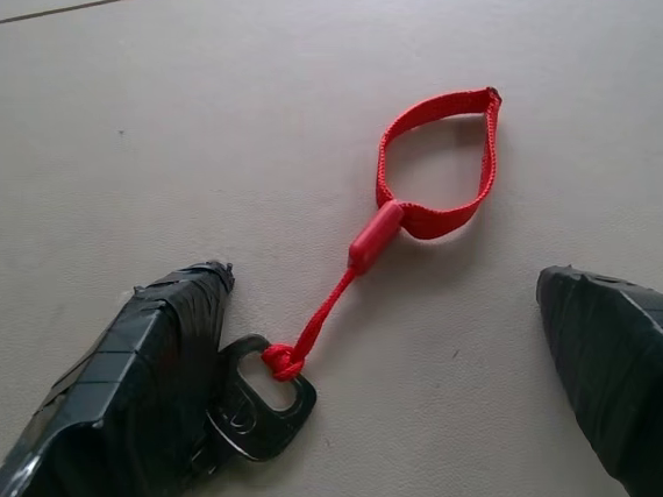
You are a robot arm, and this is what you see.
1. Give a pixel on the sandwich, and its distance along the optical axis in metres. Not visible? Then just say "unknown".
unknown
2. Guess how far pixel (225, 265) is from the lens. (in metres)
0.108
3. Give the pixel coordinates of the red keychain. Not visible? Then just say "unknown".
(434, 178)
